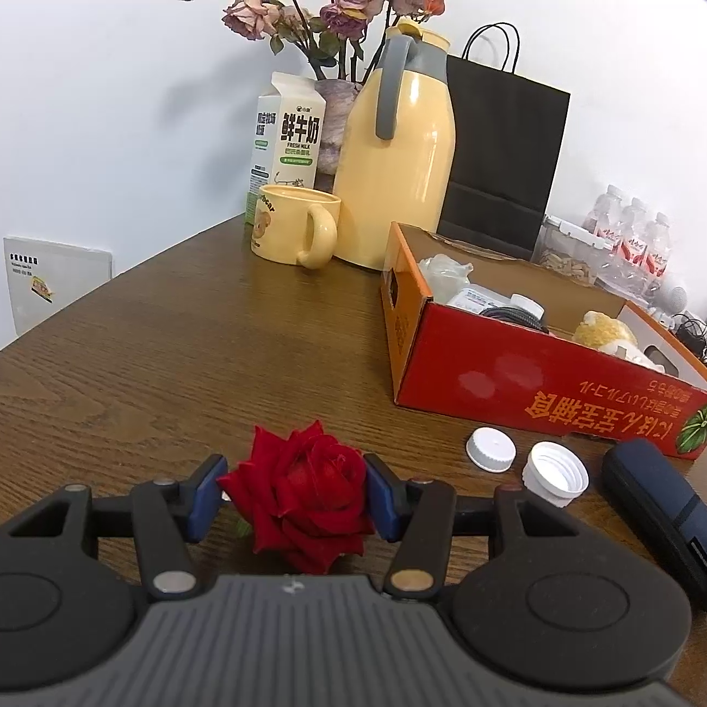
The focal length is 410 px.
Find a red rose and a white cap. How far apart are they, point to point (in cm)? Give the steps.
Red rose: at (298, 489), depth ~ 12.5 cm
White cap: at (489, 447), depth ~ 20.5 cm
Offset across the image ~ 10.7 cm
Depth offset = 20.5 - 12.5 = 8.0 cm
Distance = sqrt(offset across the image**2 + depth offset**2) = sqrt(10.7**2 + 8.0**2) = 13.4 cm
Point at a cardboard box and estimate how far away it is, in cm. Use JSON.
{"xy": [459, 364], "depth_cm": 21.9}
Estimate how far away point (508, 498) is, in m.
0.088
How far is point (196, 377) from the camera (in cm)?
24.1
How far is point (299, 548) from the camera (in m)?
0.124
